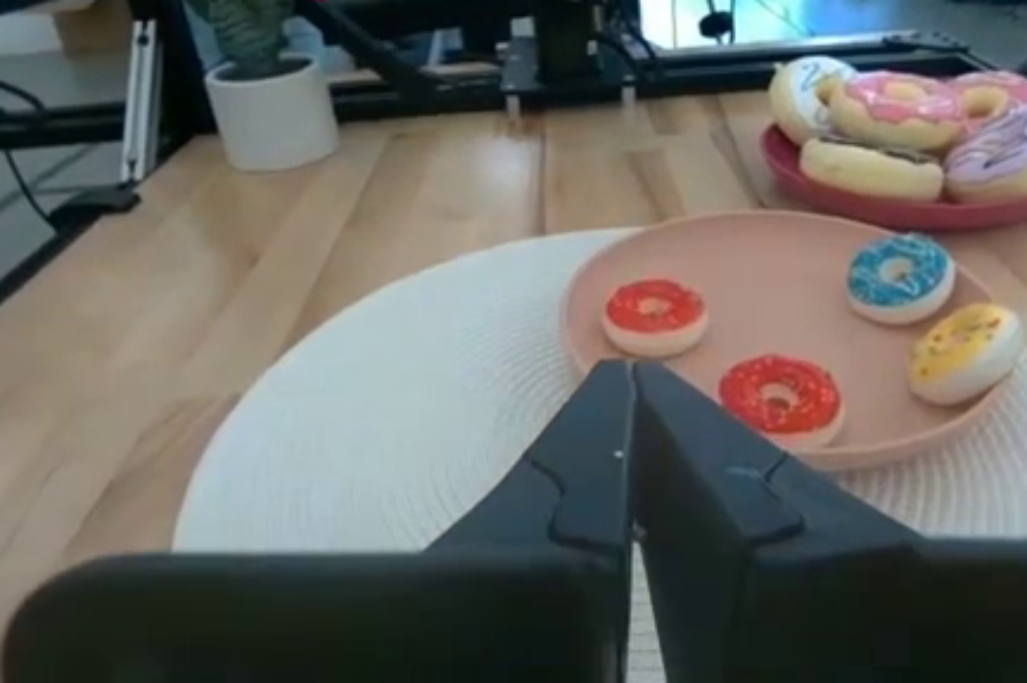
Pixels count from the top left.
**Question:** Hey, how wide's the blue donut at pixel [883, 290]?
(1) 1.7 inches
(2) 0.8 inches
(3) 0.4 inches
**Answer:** 1

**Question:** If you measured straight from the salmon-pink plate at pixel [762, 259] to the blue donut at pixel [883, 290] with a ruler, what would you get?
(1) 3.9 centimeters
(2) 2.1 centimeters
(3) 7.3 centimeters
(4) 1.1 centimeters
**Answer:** 3

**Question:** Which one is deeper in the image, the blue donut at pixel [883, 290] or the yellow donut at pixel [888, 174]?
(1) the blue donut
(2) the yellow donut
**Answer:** 2

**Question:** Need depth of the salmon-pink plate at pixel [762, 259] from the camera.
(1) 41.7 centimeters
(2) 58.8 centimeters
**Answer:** 1

